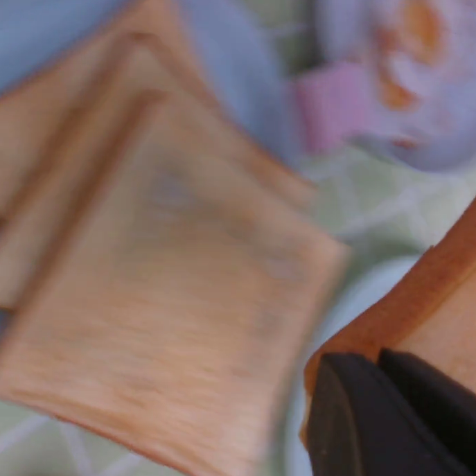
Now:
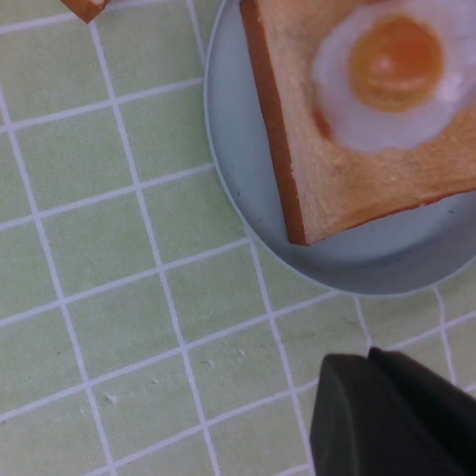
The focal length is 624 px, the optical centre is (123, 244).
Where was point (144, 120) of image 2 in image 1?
out of view
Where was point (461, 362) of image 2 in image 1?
out of view
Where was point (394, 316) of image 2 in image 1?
out of view
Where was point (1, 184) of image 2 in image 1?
out of view
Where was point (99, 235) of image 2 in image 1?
out of view
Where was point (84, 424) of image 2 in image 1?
out of view
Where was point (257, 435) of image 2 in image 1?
out of view
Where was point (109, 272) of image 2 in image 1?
out of view
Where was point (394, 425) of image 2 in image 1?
on the gripper
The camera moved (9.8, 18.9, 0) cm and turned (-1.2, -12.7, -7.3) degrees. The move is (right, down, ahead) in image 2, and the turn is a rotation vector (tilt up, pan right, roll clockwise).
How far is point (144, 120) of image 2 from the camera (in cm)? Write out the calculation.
Match in image 1: out of view, so can't triangulate
Depth by eye ~ 28.4 cm
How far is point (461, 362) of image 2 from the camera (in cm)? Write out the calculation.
Match in image 1: out of view, so can't triangulate
Depth by eye ~ 34.1 cm
